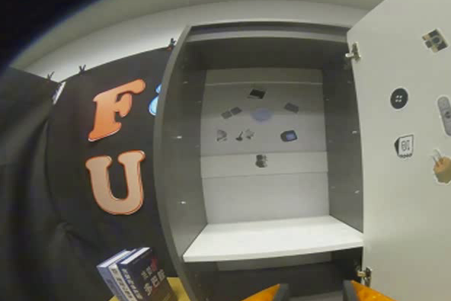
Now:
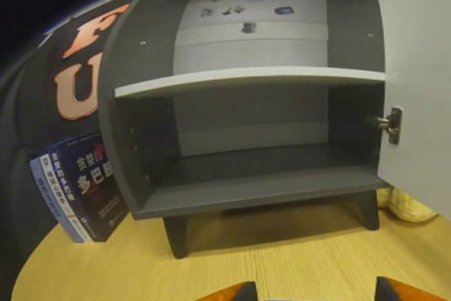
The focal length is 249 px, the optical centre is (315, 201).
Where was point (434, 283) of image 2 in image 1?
out of view
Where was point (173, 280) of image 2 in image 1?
out of view
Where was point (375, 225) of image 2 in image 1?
out of view
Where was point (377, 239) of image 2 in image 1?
out of view
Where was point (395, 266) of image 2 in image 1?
out of view
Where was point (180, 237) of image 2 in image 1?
out of view
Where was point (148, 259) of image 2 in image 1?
out of view
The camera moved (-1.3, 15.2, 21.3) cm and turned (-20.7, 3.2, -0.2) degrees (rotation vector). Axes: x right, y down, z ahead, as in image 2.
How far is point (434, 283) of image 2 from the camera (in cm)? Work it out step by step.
Same point in image 1: out of view, so can't triangulate
Depth by eye: about 30.1 cm
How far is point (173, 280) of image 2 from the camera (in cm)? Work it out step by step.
Same point in image 1: out of view, so can't triangulate
Depth by eye: about 30.2 cm
